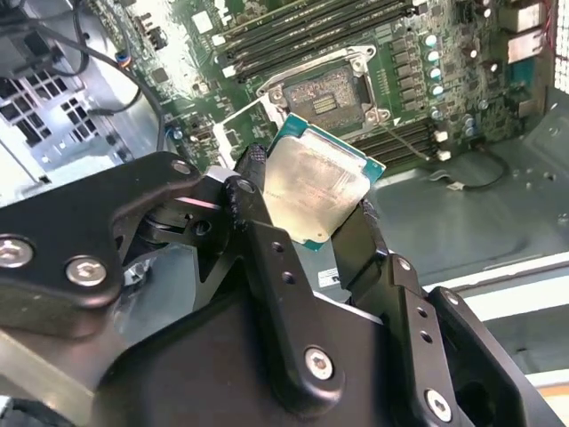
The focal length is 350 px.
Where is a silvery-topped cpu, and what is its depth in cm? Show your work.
Location: (316, 181)
Edges: (266, 160), (353, 210)
Size in pixels = sqrt((353 - 266)**2 + (210 - 160)**2) = 100 px
Real size ~ 4.1 cm
Distance from the camera = focal length * real size / size in pixels = 350 * 4.1 / 100 = 14.3 cm
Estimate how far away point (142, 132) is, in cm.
33.9
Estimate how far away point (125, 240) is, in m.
0.087
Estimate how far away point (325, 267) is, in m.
0.284
